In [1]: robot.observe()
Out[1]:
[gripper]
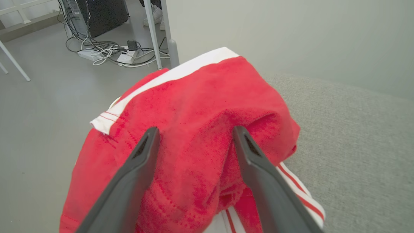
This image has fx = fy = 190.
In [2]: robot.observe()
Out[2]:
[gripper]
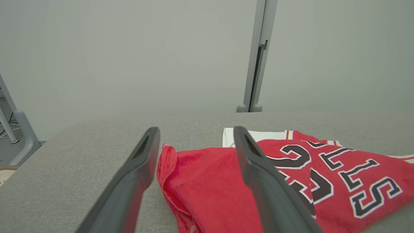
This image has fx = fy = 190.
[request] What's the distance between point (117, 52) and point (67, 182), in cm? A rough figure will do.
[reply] 54 centimetres
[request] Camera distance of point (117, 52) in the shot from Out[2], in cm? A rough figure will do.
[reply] 67 centimetres
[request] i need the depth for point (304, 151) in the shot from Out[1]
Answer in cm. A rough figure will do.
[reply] 20 centimetres
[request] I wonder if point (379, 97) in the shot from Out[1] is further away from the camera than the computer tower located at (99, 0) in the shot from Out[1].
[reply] no
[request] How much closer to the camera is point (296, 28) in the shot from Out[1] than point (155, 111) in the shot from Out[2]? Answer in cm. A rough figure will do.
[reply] 23 centimetres
